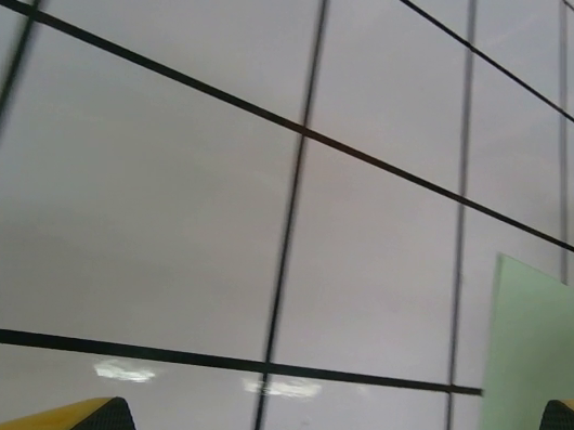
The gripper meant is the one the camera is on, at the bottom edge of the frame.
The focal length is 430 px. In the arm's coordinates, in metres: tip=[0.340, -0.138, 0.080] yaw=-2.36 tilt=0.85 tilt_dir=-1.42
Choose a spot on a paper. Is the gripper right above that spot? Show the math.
Paper: pixel (538, 357)
Going straight down, the gripper lands at: (222, 390)
Gap right in the picture ≈ 0.192 m
Gap up in the picture ≈ 0.009 m
Picture right, in the arm's axes = (cos(yaw), sin(yaw)) = (cos(-2.36), sin(-2.36)) = (-0.710, -0.704)
Picture up, in the arm's axes = (-sin(yaw), cos(yaw)) = (0.704, -0.710)
Move = gap right · picture right + gap up · picture up = 0.192 · (-0.710, -0.704) + 0.009 · (0.704, -0.710) = (-0.130, -0.142) m
New position = tip + move = (0.340, -0.138) + (-0.130, -0.142) = (0.210, -0.280) m
Distance to move = √((-0.130)² + (-0.142)²) = 0.193 m
Lined up (within 0.02 m)? 0.193 ≥ 0.02, so no
